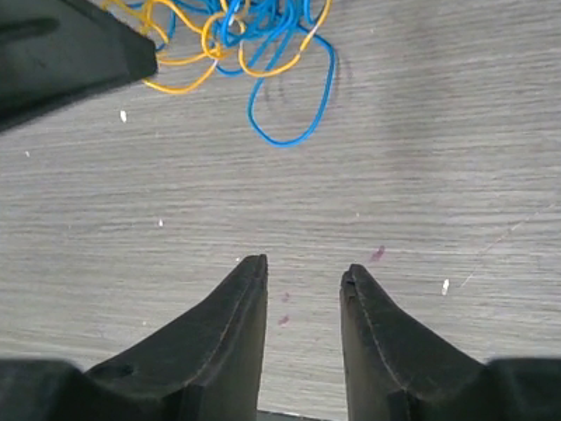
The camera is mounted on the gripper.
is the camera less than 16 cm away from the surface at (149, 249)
no

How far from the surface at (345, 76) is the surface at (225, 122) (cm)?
around 6.7 cm

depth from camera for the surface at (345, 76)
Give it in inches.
around 9.3 in

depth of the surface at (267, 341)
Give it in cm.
around 31.8 cm

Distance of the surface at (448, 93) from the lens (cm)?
around 22.2 cm

